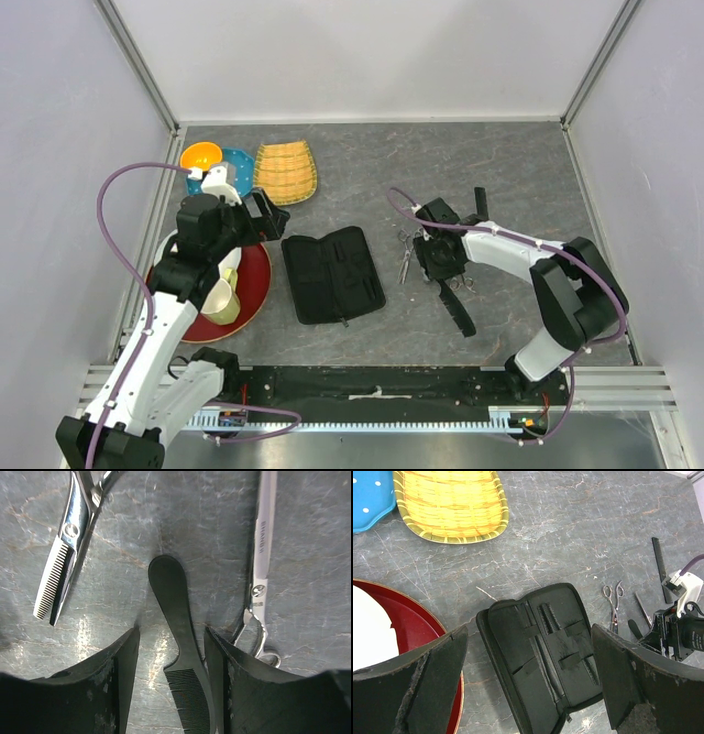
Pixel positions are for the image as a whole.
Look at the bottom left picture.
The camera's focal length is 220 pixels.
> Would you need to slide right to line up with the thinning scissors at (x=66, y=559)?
No
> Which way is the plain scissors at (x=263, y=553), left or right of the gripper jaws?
right
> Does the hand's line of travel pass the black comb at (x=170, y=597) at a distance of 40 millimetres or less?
Yes
